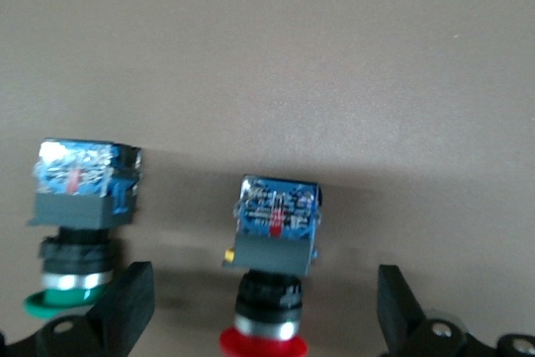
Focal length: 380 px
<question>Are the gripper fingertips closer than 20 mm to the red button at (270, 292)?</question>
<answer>yep</answer>
